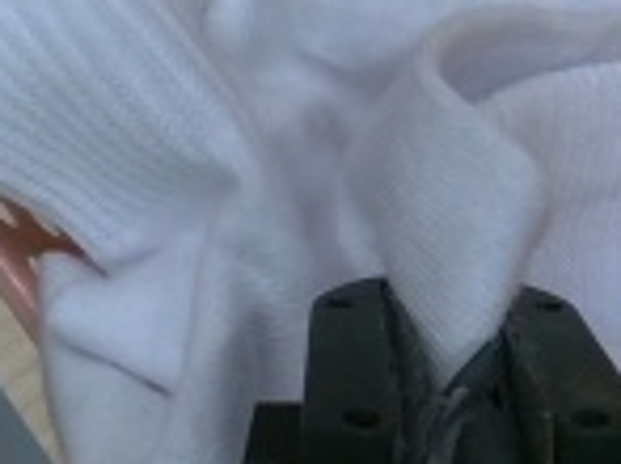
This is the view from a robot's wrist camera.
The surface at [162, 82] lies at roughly 10.3cm from the camera.
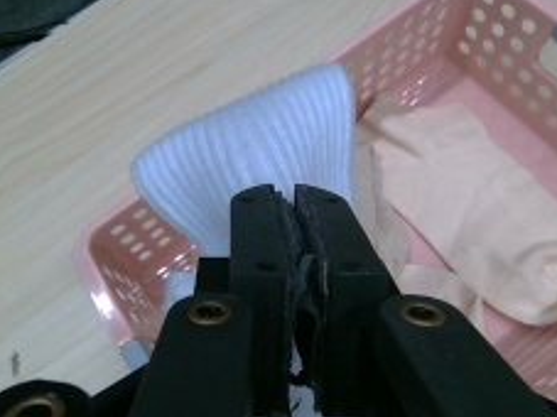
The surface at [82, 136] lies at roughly 39.4cm from the camera.
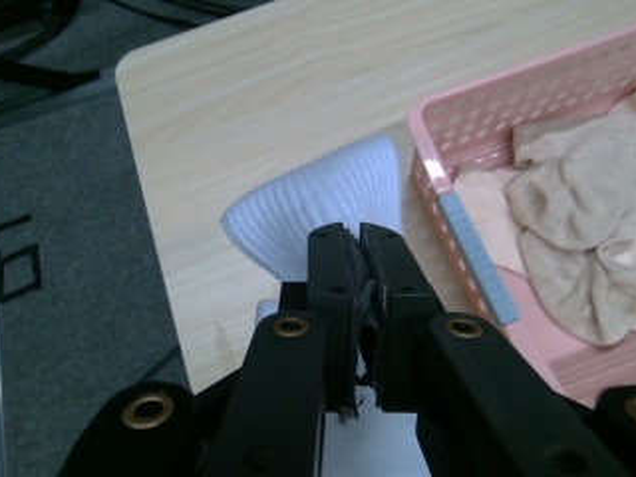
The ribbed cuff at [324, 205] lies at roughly 14.5cm from the camera.
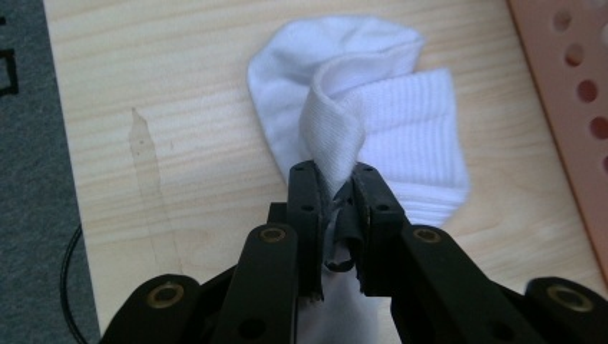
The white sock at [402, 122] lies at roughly 11.9cm from the camera.
